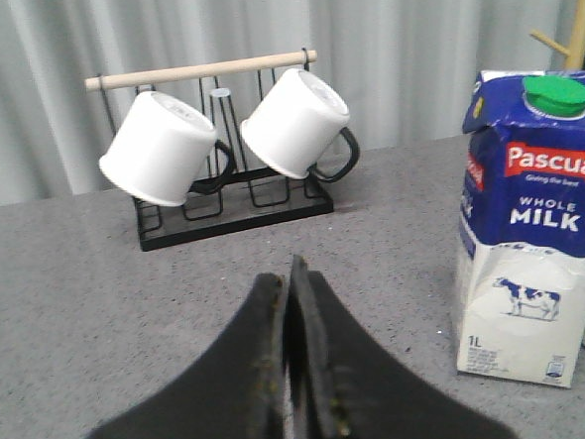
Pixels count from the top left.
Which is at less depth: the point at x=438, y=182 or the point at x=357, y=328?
point at x=357, y=328

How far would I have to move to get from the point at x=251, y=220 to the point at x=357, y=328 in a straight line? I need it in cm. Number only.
47

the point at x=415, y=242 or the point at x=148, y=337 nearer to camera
point at x=148, y=337

